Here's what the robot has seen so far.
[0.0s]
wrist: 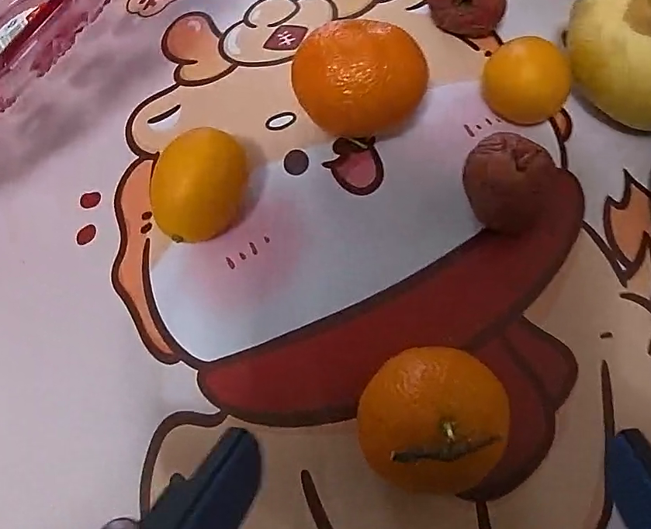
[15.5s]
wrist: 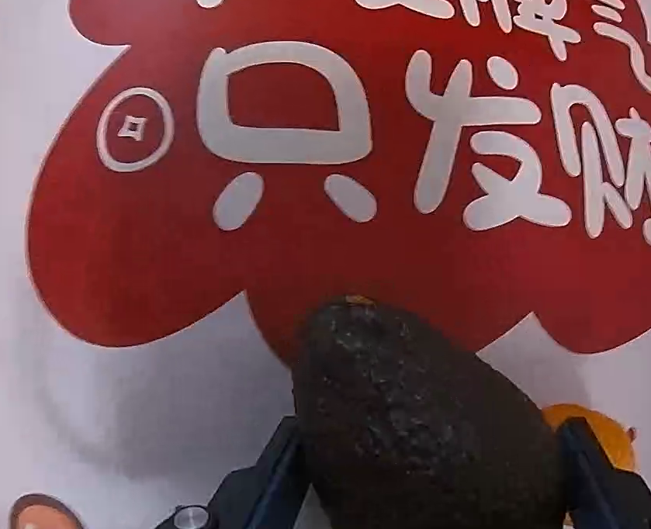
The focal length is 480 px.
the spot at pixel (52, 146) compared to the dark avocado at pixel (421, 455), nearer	the dark avocado at pixel (421, 455)
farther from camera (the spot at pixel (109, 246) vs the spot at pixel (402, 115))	the spot at pixel (402, 115)
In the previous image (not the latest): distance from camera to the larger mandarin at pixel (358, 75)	140 mm
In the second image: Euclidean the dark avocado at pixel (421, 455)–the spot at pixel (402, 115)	118 mm
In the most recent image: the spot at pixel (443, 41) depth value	175 mm
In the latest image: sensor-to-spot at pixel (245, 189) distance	142 mm
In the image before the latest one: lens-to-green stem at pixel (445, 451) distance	98 mm
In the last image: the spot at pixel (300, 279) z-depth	139 mm
